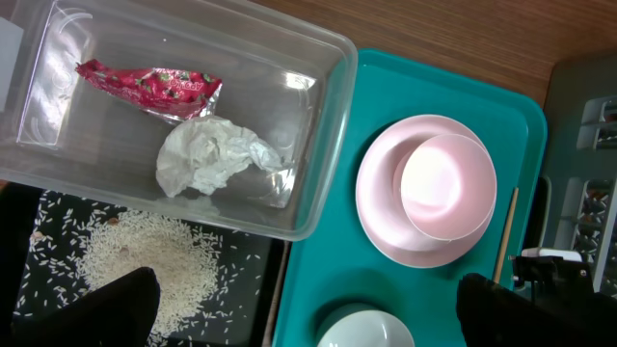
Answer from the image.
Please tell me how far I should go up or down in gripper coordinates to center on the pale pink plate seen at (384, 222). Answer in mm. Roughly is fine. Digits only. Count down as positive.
149

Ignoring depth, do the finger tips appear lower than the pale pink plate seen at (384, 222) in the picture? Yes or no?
yes

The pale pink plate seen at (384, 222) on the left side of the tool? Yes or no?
no

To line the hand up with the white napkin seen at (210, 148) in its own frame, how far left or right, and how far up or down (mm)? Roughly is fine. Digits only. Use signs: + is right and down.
-98, 42

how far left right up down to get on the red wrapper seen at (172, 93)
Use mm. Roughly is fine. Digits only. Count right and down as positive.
-141, -6

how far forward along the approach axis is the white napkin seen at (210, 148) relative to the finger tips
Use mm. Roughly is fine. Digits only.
219

